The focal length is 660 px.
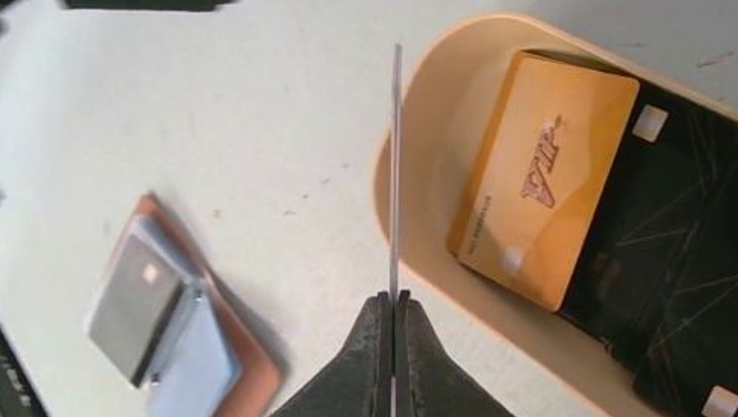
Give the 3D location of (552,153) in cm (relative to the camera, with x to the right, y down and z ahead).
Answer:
(6.8, -2.0, 24.1)

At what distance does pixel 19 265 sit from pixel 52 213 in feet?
0.23

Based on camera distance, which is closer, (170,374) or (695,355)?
(695,355)

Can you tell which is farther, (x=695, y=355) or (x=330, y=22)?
(x=330, y=22)

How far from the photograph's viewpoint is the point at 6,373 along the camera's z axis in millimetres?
552

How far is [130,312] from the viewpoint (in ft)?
1.34

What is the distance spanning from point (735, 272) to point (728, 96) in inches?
2.46

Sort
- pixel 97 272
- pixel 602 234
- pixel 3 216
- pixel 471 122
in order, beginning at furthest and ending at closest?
pixel 3 216 > pixel 97 272 > pixel 471 122 > pixel 602 234

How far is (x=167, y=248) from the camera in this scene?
395 mm

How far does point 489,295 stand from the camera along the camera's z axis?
0.25 meters

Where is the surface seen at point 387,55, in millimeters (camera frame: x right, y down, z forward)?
(9, -71, 311)

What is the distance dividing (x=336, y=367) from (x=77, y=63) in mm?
449

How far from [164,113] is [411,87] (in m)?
0.22

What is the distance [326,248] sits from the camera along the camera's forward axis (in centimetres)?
33.4

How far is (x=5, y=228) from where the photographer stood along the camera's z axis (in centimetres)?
55.4

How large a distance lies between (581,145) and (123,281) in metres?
0.30

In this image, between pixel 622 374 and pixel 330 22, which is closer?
pixel 622 374

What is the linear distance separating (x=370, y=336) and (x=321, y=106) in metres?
0.23

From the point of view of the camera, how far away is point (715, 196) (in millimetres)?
204

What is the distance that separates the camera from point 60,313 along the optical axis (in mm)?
499

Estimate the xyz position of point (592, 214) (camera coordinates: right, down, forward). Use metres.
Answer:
(0.078, 0.002, 0.225)

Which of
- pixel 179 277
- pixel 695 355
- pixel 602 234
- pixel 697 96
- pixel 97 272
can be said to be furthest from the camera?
pixel 97 272

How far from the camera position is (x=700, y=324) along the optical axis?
8.12 inches
